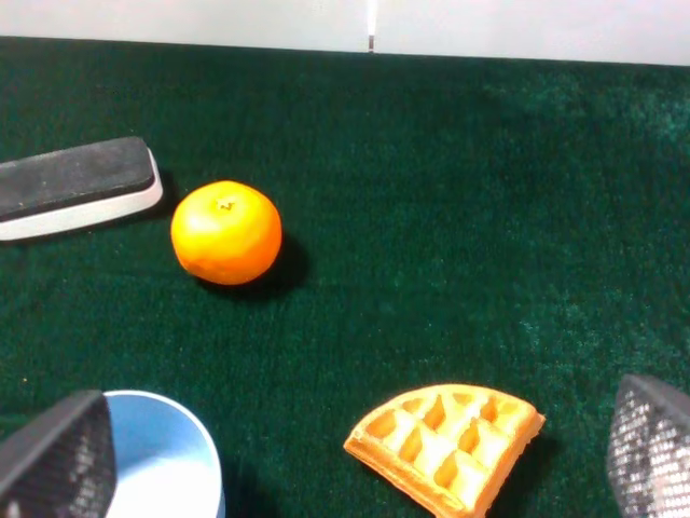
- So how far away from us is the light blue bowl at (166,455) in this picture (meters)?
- About 0.385 meters
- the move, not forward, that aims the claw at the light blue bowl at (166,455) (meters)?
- 0.107 meters to the left / 0.177 meters down
